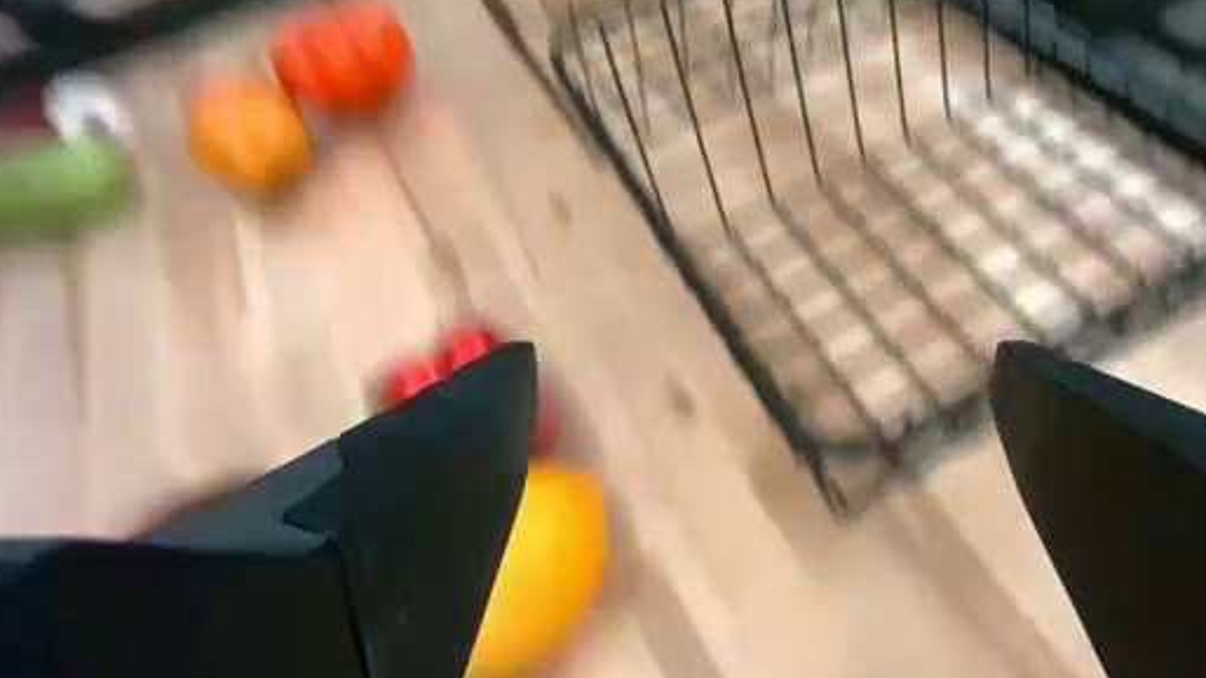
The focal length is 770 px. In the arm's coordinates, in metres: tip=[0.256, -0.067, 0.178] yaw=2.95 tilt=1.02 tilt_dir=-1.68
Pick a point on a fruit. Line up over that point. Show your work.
Fruit: at (343, 50)
Where the gripper would land: (826, 649)
Gap right in the picture ≈ -0.257 m
Gap up in the picture ≈ 0.324 m
Picture right, in the arm's axes = (cos(yaw), sin(yaw)) = (cos(2.95), sin(2.95)) = (-0.982, 0.190)
Picture up, in the arm's axes = (-sin(yaw), cos(yaw)) = (-0.190, -0.982)
Move = gap right * picture right + gap up * picture up = -0.257 * (-0.982, 0.190) + 0.324 * (-0.190, -0.982) = (0.191, -0.367) m
Target = tip + move = (0.256, -0.067) + (0.191, -0.367) = (0.447, -0.434) m
Distance to move = sqrt(0.191^2 + (-0.367)^2) = 0.414 m
Lined up already (within 0.02 m)? 0.414 >= 0.02, so no
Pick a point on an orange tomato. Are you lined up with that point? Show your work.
Orange tomato: at (249, 139)
Where the gripper would land: (826, 649)
Gap right in the picture ≈ -0.300 m
Gap up in the picture ≈ 0.263 m
Picture right, in the arm's axes = (cos(yaw), sin(yaw)) = (cos(2.95), sin(2.95)) = (-0.982, 0.190)
Picture up, in the arm's axes = (-sin(yaw), cos(yaw)) = (-0.190, -0.982)
Move = gap right * picture right + gap up * picture up = -0.300 * (-0.982, 0.190) + 0.263 * (-0.190, -0.982) = (0.245, -0.315) m
Target = tip + move = (0.256, -0.067) + (0.245, -0.315) = (0.501, -0.382) m
Distance to move = sqrt(0.245^2 + (-0.315)^2) = 0.399 m
Lined up (within 0.02 m)? 0.399 >= 0.02, so no
